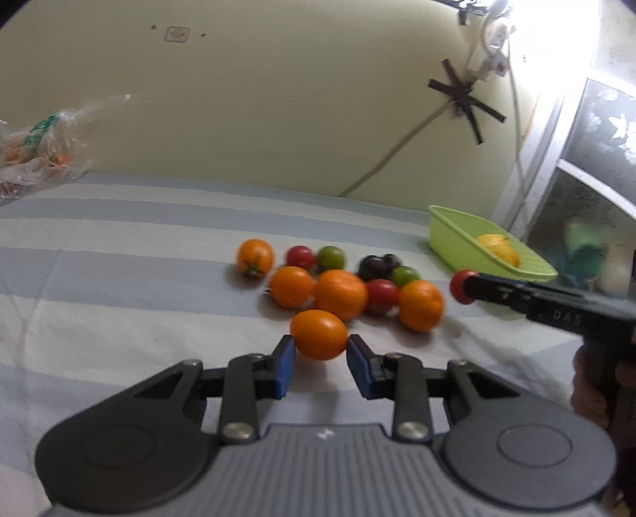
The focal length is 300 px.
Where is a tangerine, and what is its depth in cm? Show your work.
Position in the image: (341, 293)
Edge pixels: (316, 282), (365, 305)
Span in pixels = sqrt((365 - 316)^2 + (305 - 282)^2) = 54 px
True span ≈ 3.9 cm
Distance = focal length * true span / span in pixels = 300 * 3.9 / 54 = 21.7 cm
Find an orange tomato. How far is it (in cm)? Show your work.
Position in the image: (318, 334)
Edge pixels: (314, 359), (322, 310)
Span in pixels = sqrt((322 - 314)^2 + (359 - 310)^2) = 50 px
True span ≈ 2.6 cm
Distance = focal length * true span / span in pixels = 300 * 2.6 / 50 = 15.6 cm
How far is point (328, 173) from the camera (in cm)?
48.7
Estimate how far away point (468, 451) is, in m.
0.048
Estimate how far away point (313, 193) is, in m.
0.501
